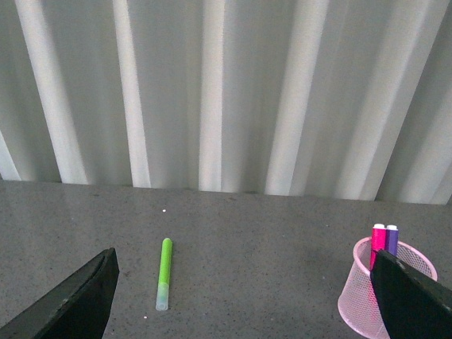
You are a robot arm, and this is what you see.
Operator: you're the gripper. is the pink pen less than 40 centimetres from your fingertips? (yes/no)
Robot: Yes.
